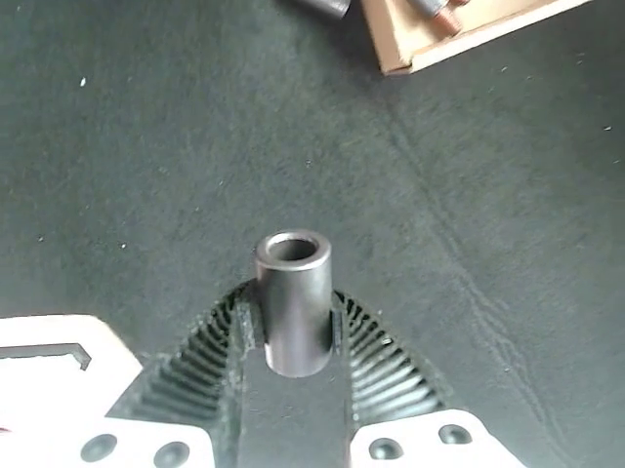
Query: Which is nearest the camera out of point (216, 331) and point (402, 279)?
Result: Point (216, 331)
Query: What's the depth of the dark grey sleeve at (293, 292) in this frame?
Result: Roughly 0.114 metres
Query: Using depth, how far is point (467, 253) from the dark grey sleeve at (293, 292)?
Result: Roughly 0.247 metres
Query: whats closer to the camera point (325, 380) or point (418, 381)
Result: Point (418, 381)
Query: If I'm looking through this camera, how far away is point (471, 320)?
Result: Roughly 0.340 metres
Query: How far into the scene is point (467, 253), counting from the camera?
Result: Roughly 0.329 metres
